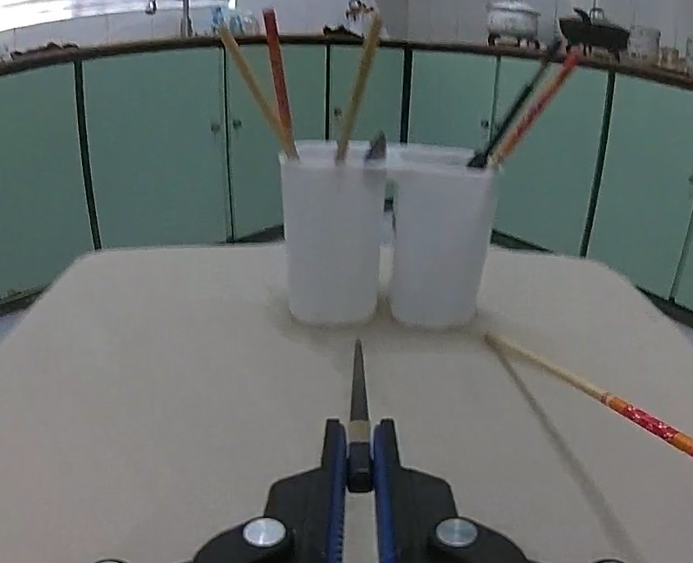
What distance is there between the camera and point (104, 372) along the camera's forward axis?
304 mm

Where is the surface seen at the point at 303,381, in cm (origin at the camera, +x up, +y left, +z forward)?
(-6.1, 2.7, 30.4)

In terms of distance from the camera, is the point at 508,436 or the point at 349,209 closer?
the point at 508,436

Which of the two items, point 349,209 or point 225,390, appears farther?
point 349,209

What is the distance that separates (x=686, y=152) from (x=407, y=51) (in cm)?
125.4

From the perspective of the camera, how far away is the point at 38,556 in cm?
17.3

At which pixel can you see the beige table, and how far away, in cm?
(125, 401), 28.0 cm

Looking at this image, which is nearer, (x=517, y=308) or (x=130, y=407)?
(x=130, y=407)

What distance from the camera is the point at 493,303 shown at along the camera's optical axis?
405 mm

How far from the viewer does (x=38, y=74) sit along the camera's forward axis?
3.919 ft

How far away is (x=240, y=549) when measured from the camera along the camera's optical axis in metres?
0.069

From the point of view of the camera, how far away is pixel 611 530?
19.5 cm

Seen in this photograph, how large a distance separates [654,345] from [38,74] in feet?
5.168

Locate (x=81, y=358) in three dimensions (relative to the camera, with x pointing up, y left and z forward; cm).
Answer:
(-5.1, 18.7, 31.8)

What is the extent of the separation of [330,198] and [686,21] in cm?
208.6

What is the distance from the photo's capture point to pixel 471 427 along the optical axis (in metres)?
0.269

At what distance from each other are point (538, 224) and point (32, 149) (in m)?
1.751

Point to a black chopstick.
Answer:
[357,383]

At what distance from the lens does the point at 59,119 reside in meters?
1.289
